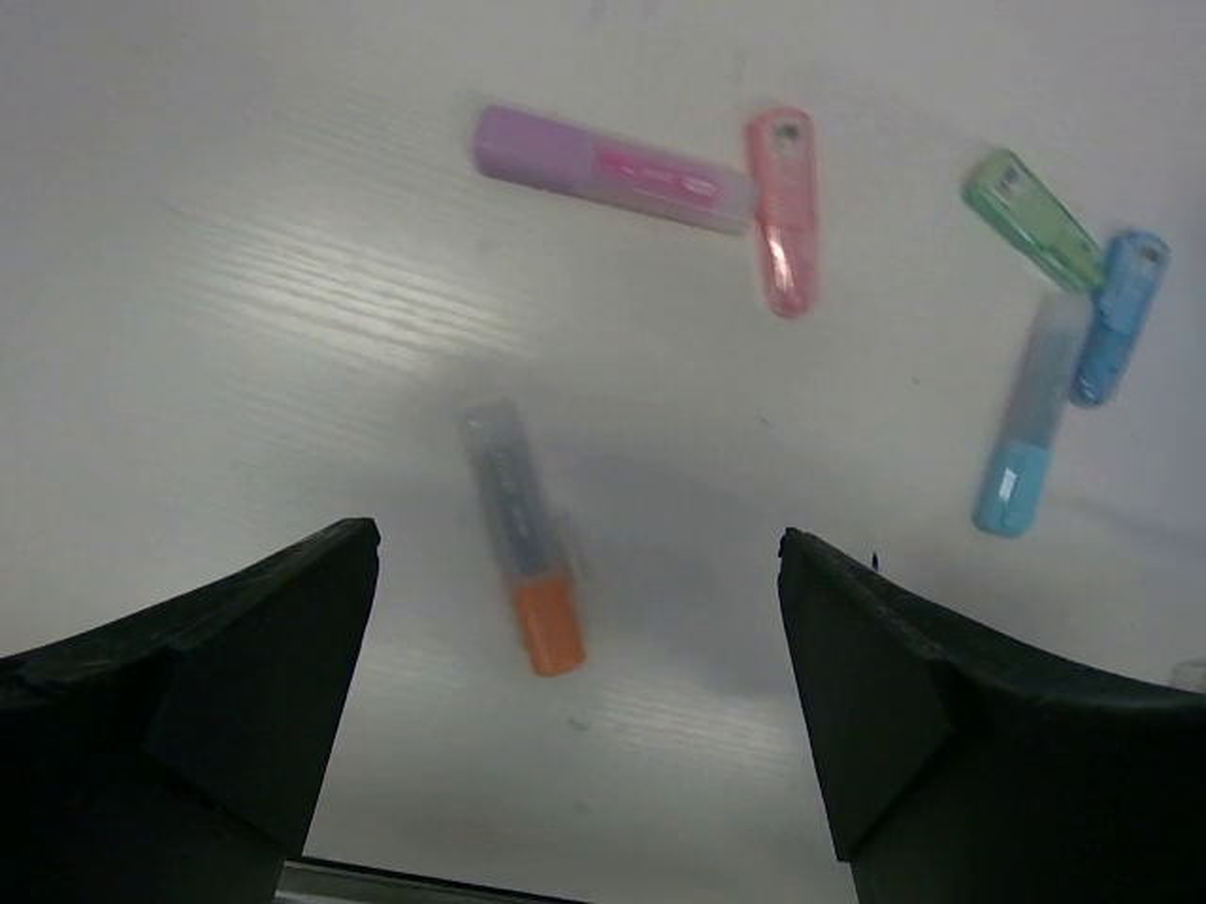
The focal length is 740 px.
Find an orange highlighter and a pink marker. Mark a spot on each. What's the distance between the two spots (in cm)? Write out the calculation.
Orange highlighter: pixel (534, 564), depth ≈ 30.7 cm
Pink marker: pixel (524, 149), depth ≈ 28.4 cm
Difference in the image plane ≈ 16.3 cm
Depth difference = 30.7 - 28.4 = 2.3 cm
Total distance = √(difference in the image plane² + depth difference²) = √(16.3² + 2.3²) = 16.5 cm
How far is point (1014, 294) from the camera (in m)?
0.350
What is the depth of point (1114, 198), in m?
0.355
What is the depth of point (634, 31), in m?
0.302
